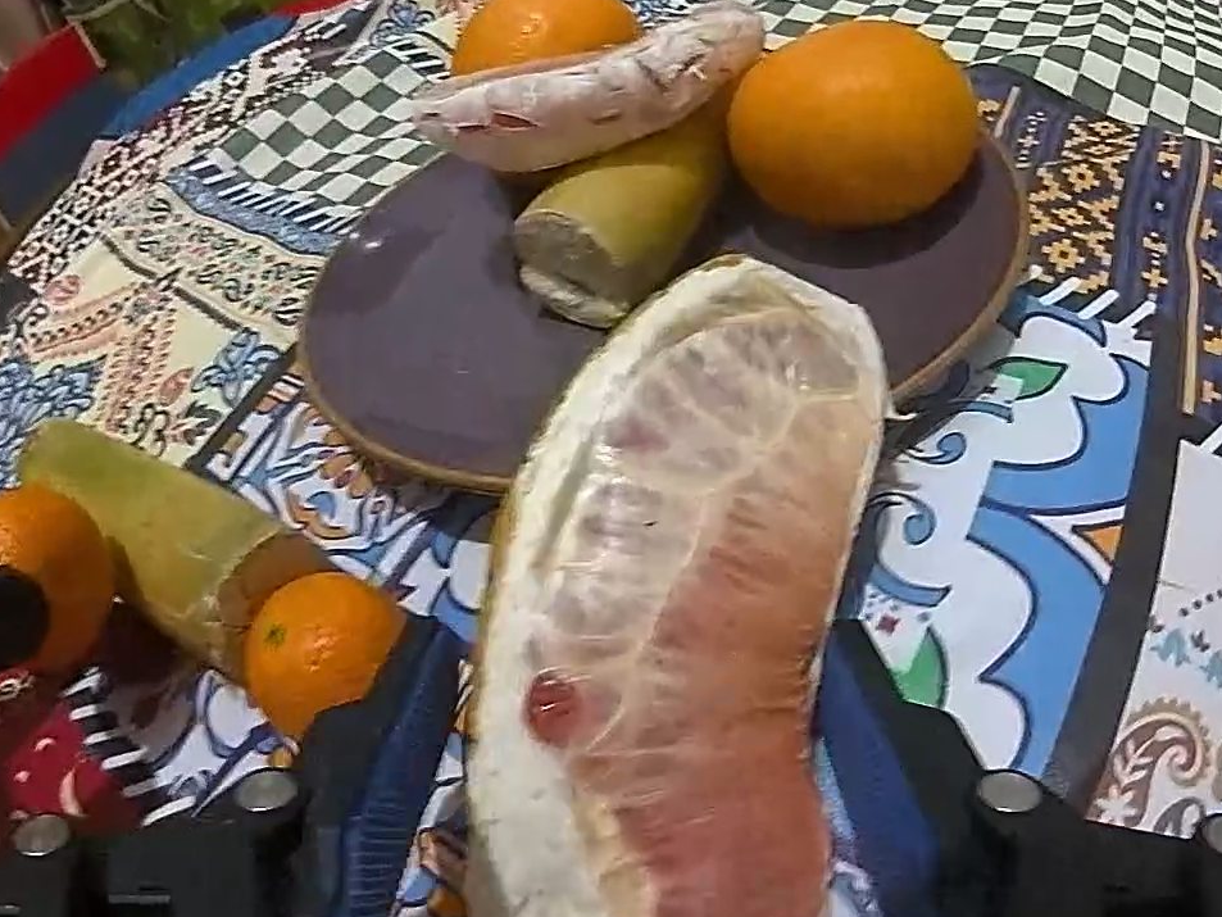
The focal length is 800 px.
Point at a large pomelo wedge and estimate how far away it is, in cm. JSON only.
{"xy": [649, 843], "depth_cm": 10.0}
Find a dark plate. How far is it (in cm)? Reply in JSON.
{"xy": [435, 363], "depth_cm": 19.5}
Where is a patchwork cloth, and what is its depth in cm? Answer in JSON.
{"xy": [1168, 536], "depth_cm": 12.0}
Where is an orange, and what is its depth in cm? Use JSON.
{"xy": [855, 126], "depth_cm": 16.4}
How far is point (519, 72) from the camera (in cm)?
17.1
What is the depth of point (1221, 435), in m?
0.131
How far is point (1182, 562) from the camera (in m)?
0.117
